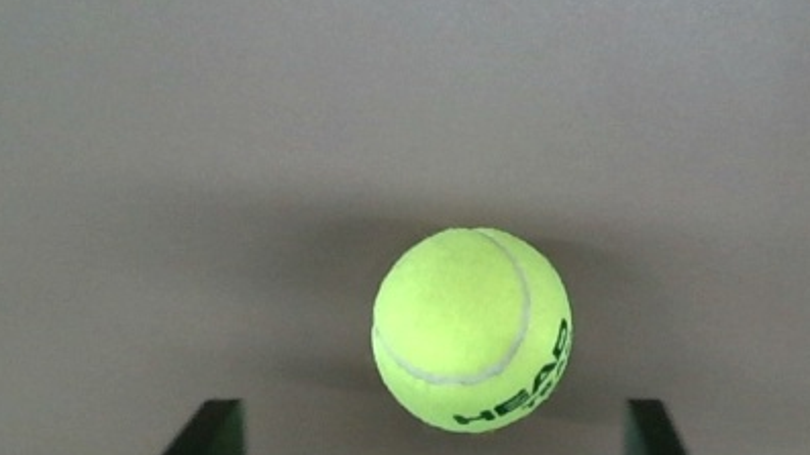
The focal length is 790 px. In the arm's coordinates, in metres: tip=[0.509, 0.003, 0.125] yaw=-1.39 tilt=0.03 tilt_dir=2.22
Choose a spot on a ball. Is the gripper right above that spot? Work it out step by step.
Ball: at (472, 329)
Spot straight below the gripper: (456, 302)
Gap right in the picture ~ 0.005 m
Gap up in the picture ~ -0.008 m
Picture right, in the arm's axes = (cos(yaw), sin(yaw)) = (cos(-1.39), sin(-1.39)) = (0.180, -0.984)
Picture up, in the arm's axes = (-sin(yaw), cos(yaw)) = (0.984, 0.180)
Move = gap right * picture right + gap up * picture up = 0.005 * (0.180, -0.984) + (-0.008) * (0.984, 0.180) = (-0.007, -0.006) m
New position = tip + move = (0.509, 0.003) + (-0.007, -0.006) = (0.502, -0.003) m
Length of the move = sqrt((-0.007)**2 + (-0.006)**2) = 0.009 m
Lined up (within 0.02 m)? 0.009 < 0.02, so yes
